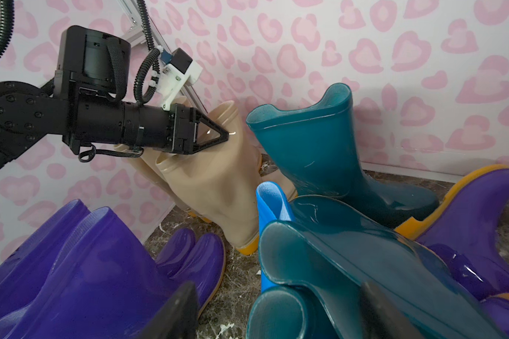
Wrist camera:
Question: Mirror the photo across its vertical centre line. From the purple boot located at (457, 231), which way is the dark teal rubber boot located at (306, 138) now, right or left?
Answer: right

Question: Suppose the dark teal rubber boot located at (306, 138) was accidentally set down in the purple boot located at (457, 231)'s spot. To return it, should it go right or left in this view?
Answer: left

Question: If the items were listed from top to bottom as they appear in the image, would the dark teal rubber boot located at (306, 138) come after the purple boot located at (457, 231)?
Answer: no

